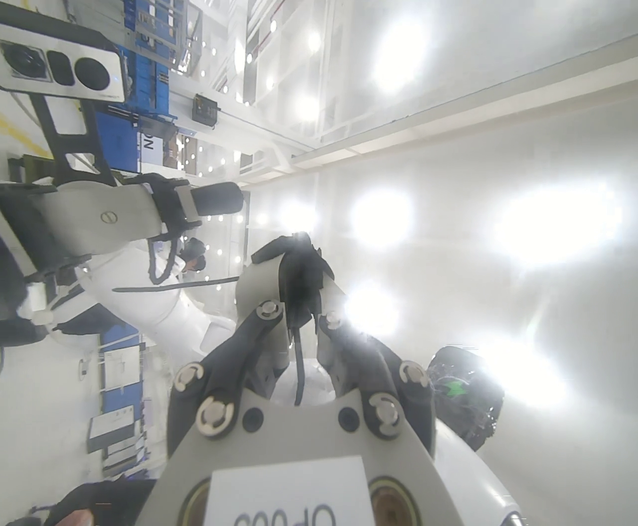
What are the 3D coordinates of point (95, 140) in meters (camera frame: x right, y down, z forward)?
(-0.172, -0.099, 0.181)

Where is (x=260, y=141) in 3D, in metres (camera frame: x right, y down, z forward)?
(-1.185, -3.063, 5.666)

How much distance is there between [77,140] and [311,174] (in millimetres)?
5702

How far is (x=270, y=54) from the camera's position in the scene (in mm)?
5393

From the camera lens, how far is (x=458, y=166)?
335.2 centimetres

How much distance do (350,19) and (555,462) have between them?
7.246 metres

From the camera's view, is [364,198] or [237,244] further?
[237,244]

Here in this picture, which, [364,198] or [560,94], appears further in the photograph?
[364,198]

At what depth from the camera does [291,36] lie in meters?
4.874

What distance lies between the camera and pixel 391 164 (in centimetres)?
408.1

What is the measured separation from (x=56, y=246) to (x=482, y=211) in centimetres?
402.4

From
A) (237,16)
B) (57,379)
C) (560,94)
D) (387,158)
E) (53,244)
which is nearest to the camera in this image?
(53,244)

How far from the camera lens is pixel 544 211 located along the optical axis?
2665 mm

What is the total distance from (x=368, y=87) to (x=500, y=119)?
2.248 m

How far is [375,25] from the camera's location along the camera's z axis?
12.369ft

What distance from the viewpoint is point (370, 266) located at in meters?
4.316

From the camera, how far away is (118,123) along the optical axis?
4.416 m

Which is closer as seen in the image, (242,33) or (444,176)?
(444,176)

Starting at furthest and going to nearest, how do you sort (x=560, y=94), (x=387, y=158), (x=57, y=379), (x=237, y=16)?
(x=237, y=16)
(x=387, y=158)
(x=57, y=379)
(x=560, y=94)

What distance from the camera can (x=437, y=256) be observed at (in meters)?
3.513

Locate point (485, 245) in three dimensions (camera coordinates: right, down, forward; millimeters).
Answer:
(2476, -222, 3088)

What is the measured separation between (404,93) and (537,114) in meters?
1.816

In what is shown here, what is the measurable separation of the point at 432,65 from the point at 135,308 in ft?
15.616
